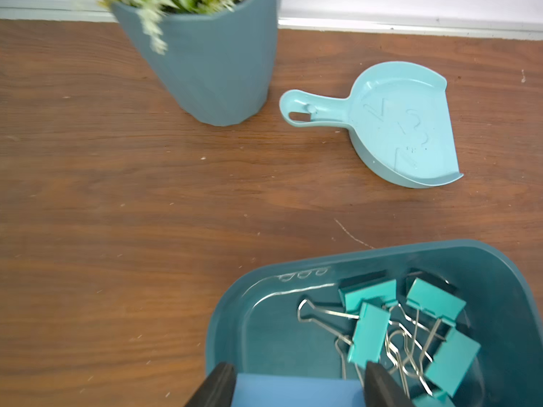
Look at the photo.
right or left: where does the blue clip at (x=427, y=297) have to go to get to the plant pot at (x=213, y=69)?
Left.

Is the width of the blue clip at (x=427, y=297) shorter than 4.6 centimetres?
Yes.

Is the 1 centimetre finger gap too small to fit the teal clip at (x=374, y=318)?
Yes.

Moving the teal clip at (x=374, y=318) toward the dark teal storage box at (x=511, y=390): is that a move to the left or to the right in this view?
Right.

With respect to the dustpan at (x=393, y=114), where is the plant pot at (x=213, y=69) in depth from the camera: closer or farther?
Closer.

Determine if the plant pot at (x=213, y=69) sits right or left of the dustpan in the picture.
Left.

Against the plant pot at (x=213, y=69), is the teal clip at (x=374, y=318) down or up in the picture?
Down.

